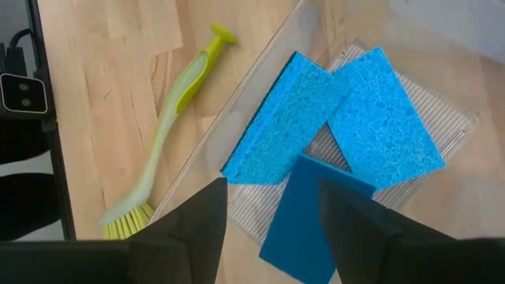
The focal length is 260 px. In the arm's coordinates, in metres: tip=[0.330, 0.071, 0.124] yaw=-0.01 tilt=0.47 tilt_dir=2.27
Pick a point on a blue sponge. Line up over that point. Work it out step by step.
Blue sponge: at (384, 142)
Going straight down, the gripper lands at: (304, 165)
Offset right in the image ≈ 0.061 m
Offset up in the image ≈ 0.020 m
Image right, in the arm's axes = (cos(yaw), sin(yaw)) = (cos(-0.01), sin(-0.01)) = (1.000, -0.010)
Image up, in the arm's axes = (-sin(yaw), cos(yaw)) = (0.010, 1.000)
Move = offset right · image right + offset up · image up = 0.061 · (1.000, -0.010) + 0.020 · (0.010, 1.000) = (0.061, 0.019) m
Goal = tip + move = (0.330, 0.071) + (0.061, 0.019) = (0.391, 0.090) m
Length of the move = √(0.061² + 0.019²) = 0.064 m
Lined up before the move (within 0.02 m)? 0.064 ≥ 0.02, so no
